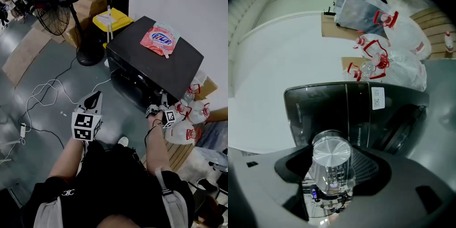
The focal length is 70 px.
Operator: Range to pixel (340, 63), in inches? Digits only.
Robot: 28.9
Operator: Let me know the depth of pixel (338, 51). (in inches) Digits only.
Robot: 27.0
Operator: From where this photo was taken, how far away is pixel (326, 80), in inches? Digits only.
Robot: 29.5
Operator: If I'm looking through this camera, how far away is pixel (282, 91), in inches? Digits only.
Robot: 23.9
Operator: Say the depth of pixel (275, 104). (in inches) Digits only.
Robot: 24.0
